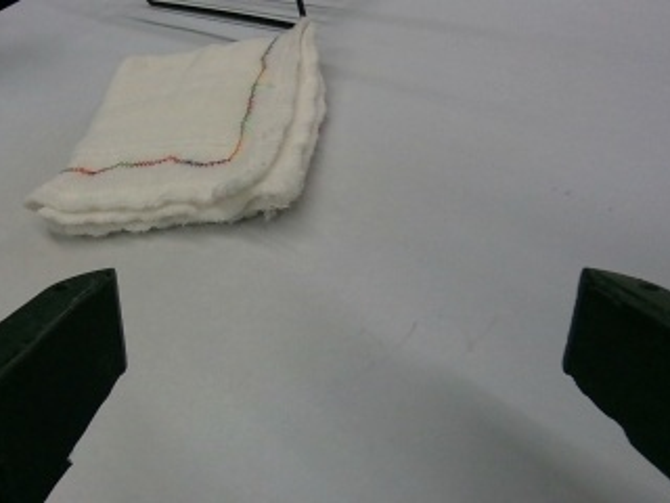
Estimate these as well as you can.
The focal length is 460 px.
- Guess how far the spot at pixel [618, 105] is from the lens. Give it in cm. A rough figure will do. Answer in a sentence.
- It's 20 cm away.
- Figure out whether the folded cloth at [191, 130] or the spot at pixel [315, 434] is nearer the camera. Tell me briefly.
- The spot at pixel [315, 434], I think.
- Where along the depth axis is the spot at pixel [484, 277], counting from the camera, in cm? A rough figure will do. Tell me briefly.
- About 16 cm from the camera.
